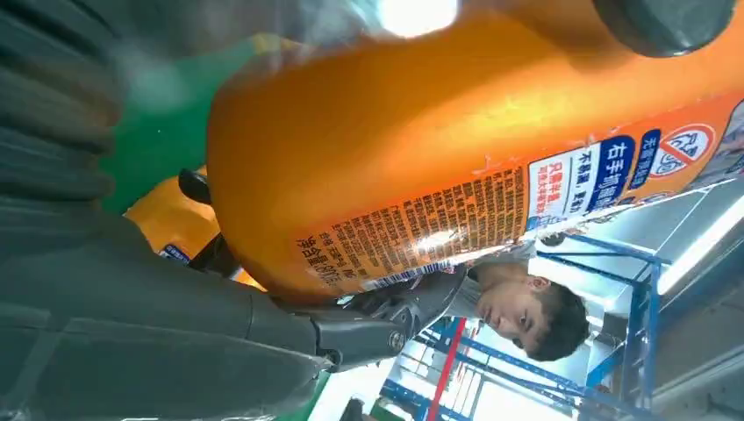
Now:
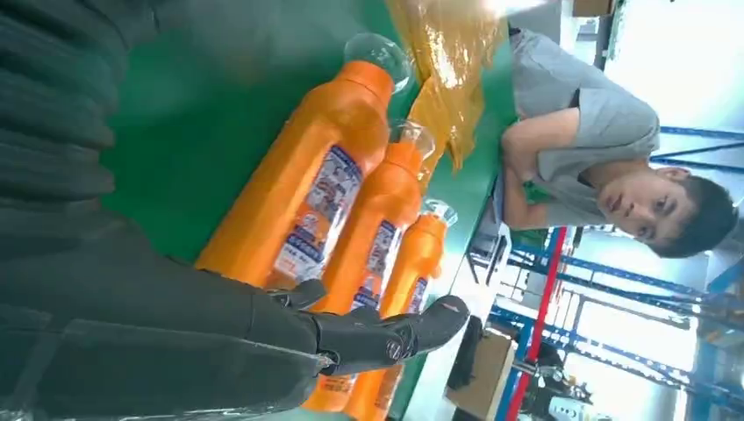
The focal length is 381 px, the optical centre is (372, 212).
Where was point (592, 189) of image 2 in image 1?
[478, 285]
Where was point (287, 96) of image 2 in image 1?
[140, 183]
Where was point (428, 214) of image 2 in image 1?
hidden
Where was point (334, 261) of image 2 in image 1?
hidden
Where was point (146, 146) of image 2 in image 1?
out of view
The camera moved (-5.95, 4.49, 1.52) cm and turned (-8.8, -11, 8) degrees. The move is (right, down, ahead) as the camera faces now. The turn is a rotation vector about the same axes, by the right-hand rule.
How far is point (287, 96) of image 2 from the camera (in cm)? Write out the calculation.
Match in image 1: (140, 183)
Lens distortion: small
Without the rotation = (140, 183) rotated by (8.8, 11, -8) degrees = (222, 154)
Disparity in x = 222 - 287 = -65 px
Pixels from centre = 222 - 372 = -150 px
Depth = (focal length × move right - pixels from centre × move ahead) / disparity = (381 × (-5.95) - (-150) × 1.52) / (-65) = (-2266.95 - (-228)) / (-65) = -2038.95 / (-65) = 31.4 cm
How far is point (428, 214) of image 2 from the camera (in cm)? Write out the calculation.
Match in image 1: hidden, so can't triangulate
Depth ≈ 52.4 cm
